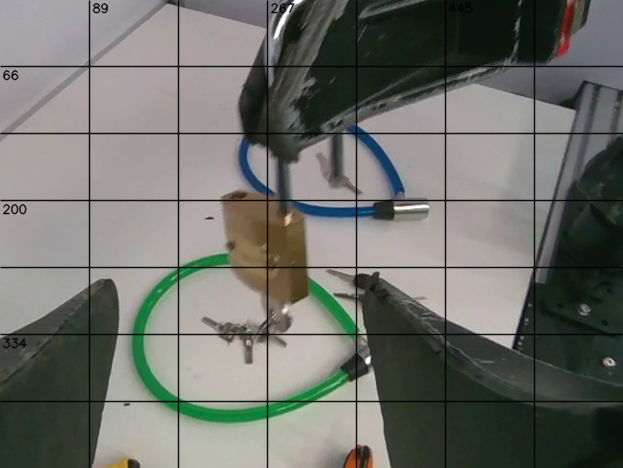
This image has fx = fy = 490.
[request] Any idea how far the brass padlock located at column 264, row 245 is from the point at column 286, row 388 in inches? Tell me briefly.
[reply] Somewhere around 14.3 inches.
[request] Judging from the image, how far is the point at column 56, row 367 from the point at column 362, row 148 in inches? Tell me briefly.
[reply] Roughly 24.0 inches.
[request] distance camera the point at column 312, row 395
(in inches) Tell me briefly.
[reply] Looks like 17.8 inches.
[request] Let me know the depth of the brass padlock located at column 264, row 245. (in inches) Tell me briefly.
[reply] Depth: 5.4 inches.
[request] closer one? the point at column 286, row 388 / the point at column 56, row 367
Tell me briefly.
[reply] The point at column 56, row 367 is closer to the camera.
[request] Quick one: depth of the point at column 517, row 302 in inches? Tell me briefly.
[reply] That's 21.3 inches.
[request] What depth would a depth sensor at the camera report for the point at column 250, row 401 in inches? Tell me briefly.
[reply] About 18.1 inches.
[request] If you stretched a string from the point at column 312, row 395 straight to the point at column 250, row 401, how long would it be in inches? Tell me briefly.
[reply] roughly 2.3 inches
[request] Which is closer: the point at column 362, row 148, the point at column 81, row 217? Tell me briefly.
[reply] The point at column 81, row 217 is nearer the lens.
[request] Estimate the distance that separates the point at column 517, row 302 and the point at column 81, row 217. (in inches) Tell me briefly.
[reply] Best guess: 20.0 inches.
